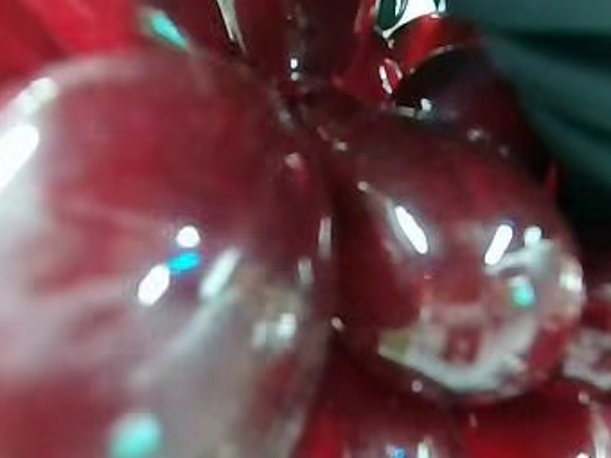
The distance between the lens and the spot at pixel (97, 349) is 0.043 m.
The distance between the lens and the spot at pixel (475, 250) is 0.051 m.
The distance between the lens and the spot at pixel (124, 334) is 0.044 m.
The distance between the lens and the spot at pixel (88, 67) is 0.051 m.
